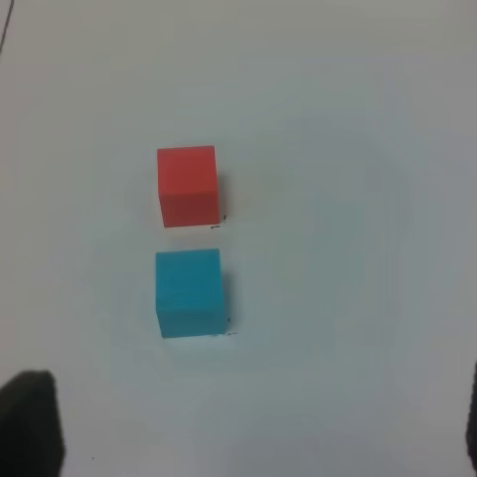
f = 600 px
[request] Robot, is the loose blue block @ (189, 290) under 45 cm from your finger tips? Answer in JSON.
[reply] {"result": true}
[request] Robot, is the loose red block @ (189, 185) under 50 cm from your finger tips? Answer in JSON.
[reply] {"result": true}
